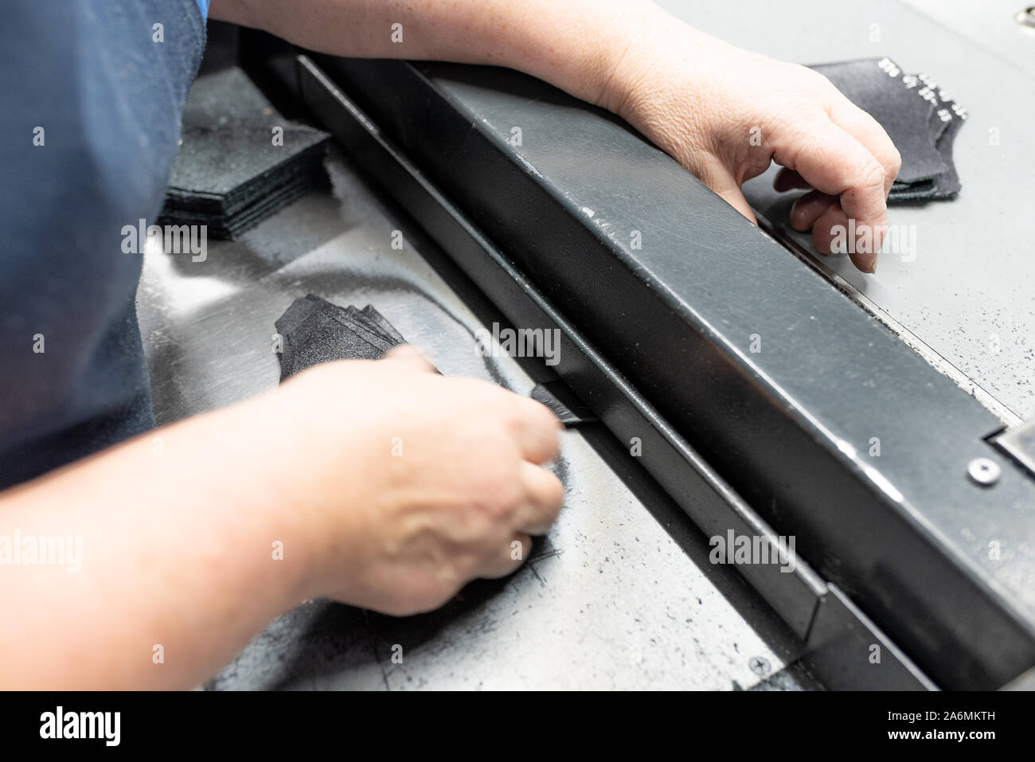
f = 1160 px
1. camera to the dark grey fabric piece near <907, 123> distance pls
(A) 7.0cm
(B) 45.7cm
(C) 13.1cm
(D) 24.5cm
B
